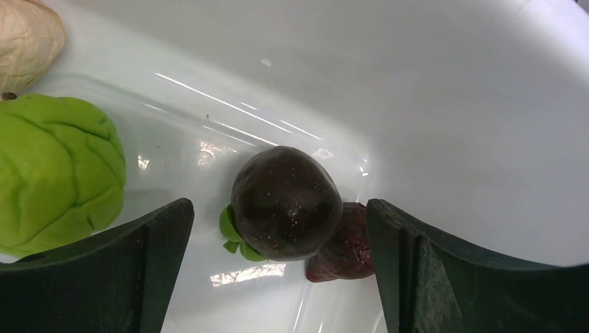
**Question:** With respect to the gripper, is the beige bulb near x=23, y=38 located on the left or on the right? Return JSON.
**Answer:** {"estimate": "left"}

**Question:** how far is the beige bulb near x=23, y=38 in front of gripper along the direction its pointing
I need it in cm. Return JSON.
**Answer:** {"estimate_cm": 4.2}

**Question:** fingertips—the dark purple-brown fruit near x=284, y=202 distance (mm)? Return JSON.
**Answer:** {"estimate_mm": 3}

